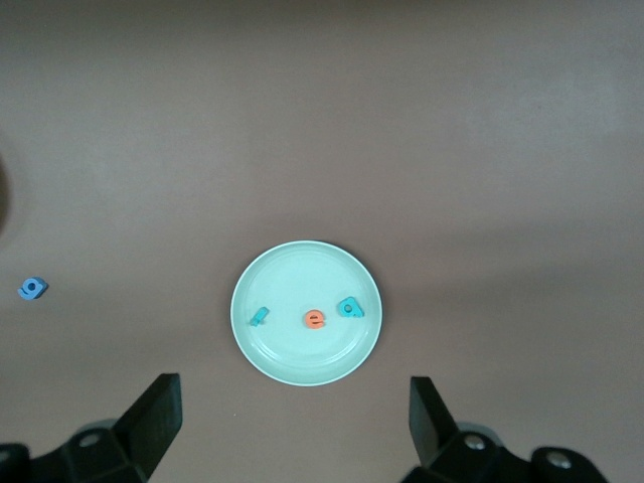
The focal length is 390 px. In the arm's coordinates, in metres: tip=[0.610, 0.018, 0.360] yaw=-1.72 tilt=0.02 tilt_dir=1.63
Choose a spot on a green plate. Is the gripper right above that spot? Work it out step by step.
Green plate: at (298, 277)
Where the gripper would land: (318, 256)
Gap right in the image ≈ -0.027 m
Gap up in the image ≈ -0.029 m
Image right, in the arm's axes = (cos(yaw), sin(yaw)) = (cos(-1.72), sin(-1.72)) = (-0.149, -0.989)
Image up, in the arm's axes = (-sin(yaw), cos(yaw)) = (0.989, -0.149)
Move = gap right × image right + gap up × image up = -0.027 × (-0.149, -0.989) + (-0.029) × (0.989, -0.149) = (-0.025, 0.031) m
Target = tip + move = (0.610, 0.018) + (-0.025, 0.031) = (0.585, 0.049) m
Distance to move = √((-0.025)² + 0.031²) = 0.040 m
Lined up (within 0.02 m)? 0.040 ≥ 0.02, so no
